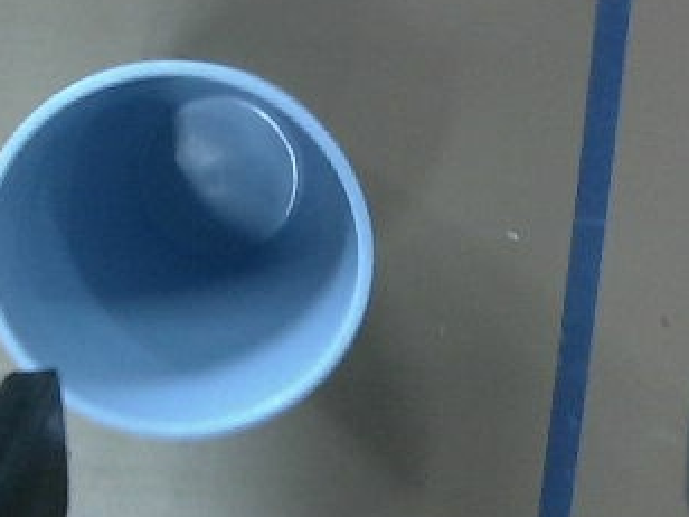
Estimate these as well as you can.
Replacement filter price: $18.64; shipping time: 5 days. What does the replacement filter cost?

$18.64

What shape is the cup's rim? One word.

Round

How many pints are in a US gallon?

8 pints

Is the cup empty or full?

Empty

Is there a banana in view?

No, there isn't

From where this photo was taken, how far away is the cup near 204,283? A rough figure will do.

Close to 29 cm.

